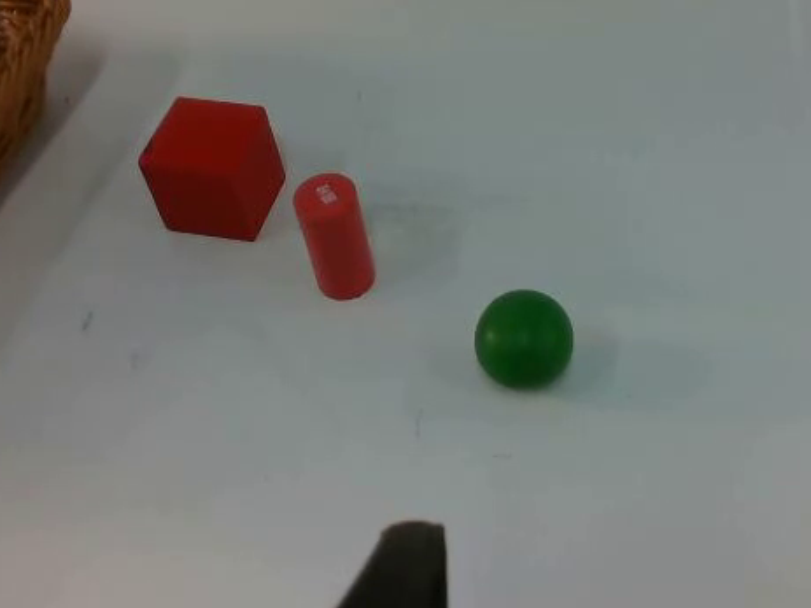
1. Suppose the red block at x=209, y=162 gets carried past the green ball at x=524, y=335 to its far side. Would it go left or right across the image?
right
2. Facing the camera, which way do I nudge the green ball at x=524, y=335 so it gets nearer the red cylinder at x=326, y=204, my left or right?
right
